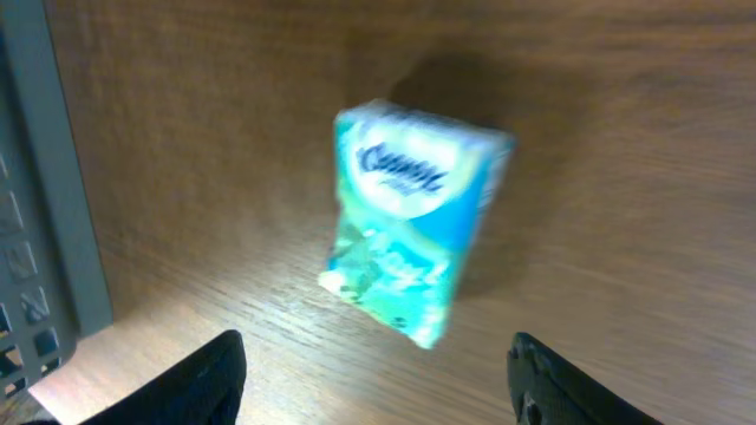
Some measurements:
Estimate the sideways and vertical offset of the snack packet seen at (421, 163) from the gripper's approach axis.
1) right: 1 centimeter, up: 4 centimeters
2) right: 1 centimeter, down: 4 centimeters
1

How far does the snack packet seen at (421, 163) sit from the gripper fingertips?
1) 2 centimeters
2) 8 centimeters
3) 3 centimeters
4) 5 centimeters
4

